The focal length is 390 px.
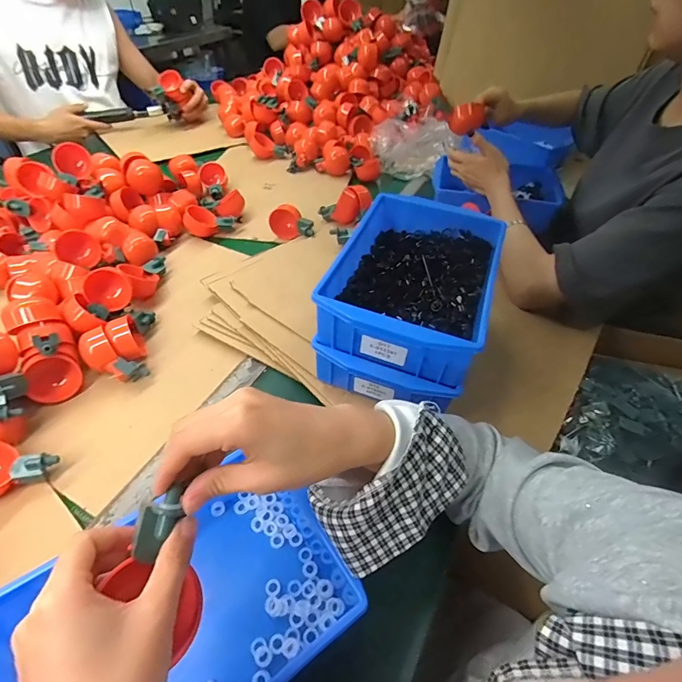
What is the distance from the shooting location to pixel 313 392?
19.98 inches

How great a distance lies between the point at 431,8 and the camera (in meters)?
2.017

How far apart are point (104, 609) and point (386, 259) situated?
443mm

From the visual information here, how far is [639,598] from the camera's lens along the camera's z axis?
0.200 metres

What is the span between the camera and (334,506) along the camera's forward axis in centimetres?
29.6

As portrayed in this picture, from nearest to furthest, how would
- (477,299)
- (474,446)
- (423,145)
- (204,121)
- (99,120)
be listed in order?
1. (474,446)
2. (477,299)
3. (423,145)
4. (99,120)
5. (204,121)

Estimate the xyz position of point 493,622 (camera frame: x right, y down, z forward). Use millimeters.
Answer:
(198, 367, 505)

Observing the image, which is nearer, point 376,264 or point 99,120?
point 376,264

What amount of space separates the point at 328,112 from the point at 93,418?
95.9 centimetres

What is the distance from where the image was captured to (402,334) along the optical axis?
0.373 meters

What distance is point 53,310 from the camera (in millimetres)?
535

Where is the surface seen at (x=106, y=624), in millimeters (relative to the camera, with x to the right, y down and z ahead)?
(-116, 141, 192)

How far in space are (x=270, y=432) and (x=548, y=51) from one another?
119.4cm

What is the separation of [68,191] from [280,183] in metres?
0.438

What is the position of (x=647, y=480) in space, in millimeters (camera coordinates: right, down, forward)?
(370, 169, 468)

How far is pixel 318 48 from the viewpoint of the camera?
1.175 meters

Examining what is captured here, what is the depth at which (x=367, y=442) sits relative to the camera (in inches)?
10.75

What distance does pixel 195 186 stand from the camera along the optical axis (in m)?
0.848

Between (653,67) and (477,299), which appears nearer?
(477,299)

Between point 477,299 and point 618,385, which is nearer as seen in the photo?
point 477,299

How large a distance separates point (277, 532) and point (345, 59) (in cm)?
129.9

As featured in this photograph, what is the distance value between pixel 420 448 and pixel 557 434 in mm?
286

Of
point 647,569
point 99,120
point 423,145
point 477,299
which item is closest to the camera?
point 647,569
